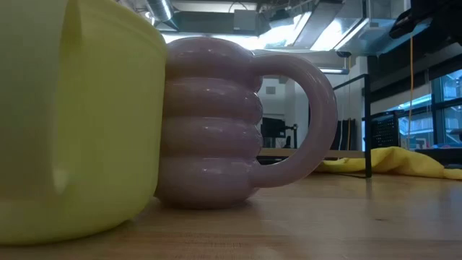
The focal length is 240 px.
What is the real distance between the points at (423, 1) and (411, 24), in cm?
6.2
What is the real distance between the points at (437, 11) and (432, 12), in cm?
1.0
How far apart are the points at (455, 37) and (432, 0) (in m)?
0.071
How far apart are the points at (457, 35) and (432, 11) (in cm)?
5.5
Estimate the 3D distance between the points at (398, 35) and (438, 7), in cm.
6.2
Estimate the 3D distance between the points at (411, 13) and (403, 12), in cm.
6.8
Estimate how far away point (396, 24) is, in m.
0.446
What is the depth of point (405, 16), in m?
0.453
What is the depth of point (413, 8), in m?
0.382
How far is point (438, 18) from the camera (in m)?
0.377
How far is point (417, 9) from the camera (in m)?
0.379
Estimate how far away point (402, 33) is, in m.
0.426
